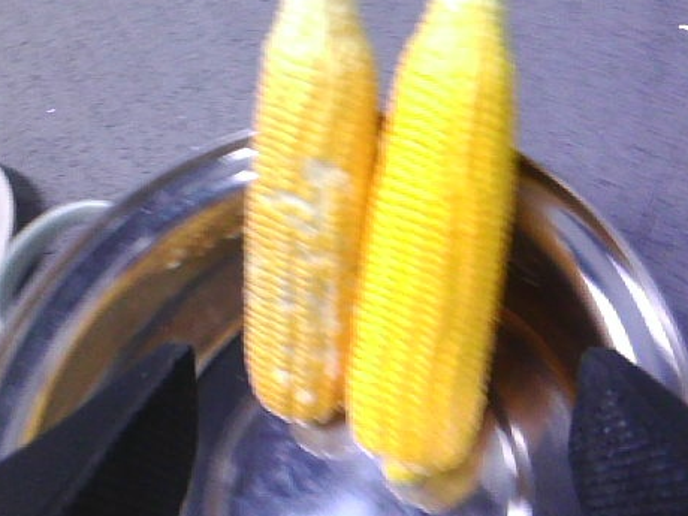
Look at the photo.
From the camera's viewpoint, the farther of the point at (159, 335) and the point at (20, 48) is the point at (20, 48).
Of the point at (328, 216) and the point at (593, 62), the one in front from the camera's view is the point at (328, 216).
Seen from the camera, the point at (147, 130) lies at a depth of 21.0 inches.
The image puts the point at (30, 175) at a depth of 21.1 inches.
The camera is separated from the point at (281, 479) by 13.0 inches.
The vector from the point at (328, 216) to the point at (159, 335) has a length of 4.3 inches.
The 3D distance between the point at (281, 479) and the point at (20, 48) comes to 18.5 inches.
